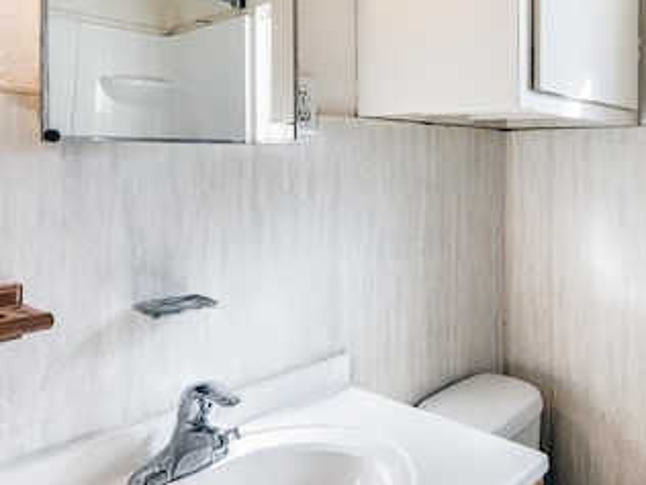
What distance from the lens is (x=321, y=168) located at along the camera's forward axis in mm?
1165

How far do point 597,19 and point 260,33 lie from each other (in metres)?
0.68

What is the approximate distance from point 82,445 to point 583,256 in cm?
116

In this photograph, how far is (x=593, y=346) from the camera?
4.83 feet

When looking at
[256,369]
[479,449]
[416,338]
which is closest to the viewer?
[479,449]

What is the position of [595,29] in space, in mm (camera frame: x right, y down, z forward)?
(559, -437, 1077)

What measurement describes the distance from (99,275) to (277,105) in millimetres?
396

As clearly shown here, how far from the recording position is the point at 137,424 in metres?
0.99

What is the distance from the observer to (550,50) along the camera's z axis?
95cm

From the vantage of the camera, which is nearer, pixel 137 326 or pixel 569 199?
pixel 137 326

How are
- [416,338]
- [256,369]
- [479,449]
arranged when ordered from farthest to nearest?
[416,338] > [256,369] > [479,449]

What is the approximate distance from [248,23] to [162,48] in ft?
0.56

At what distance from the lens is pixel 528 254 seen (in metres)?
1.59

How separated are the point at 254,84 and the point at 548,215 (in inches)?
35.6

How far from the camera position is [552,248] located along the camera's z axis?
1.53m

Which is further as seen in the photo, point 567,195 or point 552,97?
point 567,195

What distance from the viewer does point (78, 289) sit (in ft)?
3.01

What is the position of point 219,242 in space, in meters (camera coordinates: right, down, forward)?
(-0.16, -0.01, 1.04)

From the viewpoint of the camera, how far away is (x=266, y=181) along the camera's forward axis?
109 cm

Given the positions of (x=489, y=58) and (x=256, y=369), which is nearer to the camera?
(x=489, y=58)

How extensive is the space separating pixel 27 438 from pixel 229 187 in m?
0.44

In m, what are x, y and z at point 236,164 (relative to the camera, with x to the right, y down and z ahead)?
(-0.14, -0.14, 1.05)

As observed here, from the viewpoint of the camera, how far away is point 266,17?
1059 millimetres
